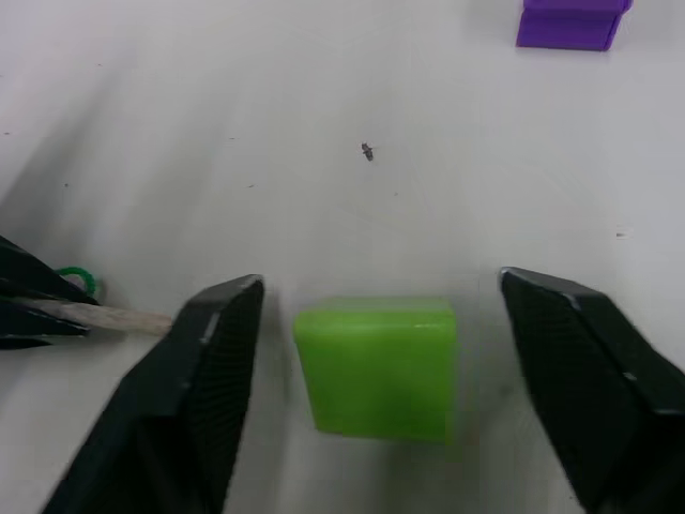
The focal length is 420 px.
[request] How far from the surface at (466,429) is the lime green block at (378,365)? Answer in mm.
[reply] 25 mm
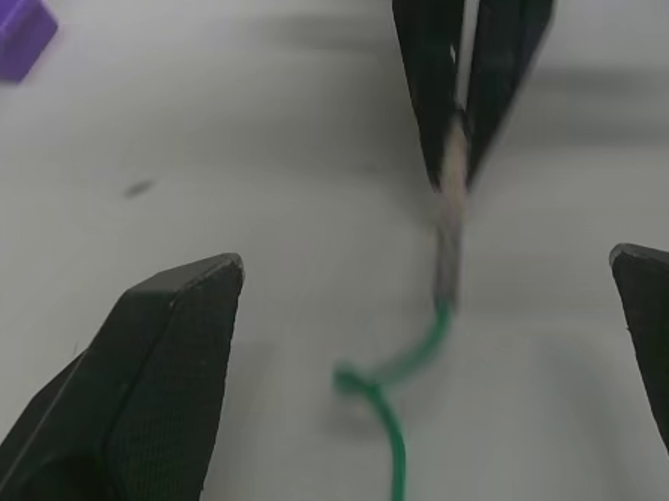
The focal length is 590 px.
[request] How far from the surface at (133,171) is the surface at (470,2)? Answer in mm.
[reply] 97 mm
